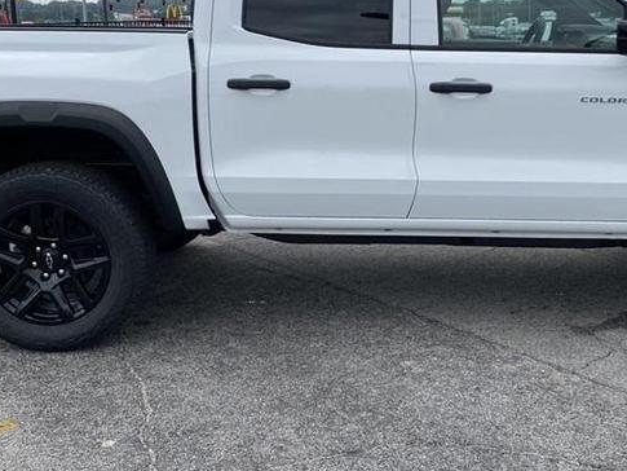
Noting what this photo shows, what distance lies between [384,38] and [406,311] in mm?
1530

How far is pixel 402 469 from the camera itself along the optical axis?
3.23m

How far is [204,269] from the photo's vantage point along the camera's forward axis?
19.4 feet

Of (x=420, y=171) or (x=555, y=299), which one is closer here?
(x=420, y=171)

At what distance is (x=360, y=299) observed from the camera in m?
5.15

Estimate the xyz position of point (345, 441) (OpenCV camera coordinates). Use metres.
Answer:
(0.12, 0.76, 3.45)

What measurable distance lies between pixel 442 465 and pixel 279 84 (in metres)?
1.84

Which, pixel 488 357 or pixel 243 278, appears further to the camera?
pixel 243 278

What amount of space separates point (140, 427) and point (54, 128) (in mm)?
1551

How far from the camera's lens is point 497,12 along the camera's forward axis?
4.16 meters

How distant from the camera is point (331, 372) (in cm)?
413

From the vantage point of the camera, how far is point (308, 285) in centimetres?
547

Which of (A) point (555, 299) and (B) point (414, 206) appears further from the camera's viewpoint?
(A) point (555, 299)

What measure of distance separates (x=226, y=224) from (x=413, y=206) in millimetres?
897

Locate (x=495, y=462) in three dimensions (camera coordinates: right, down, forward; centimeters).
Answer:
(65, 80, 324)

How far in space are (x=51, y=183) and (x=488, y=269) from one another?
2.71 meters

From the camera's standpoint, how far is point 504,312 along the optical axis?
4.85 metres

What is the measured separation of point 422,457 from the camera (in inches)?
130

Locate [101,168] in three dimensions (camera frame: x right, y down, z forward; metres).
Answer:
(-1.04, -0.33, 4.55)

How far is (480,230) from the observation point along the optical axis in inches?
167

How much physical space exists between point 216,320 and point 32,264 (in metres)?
0.99
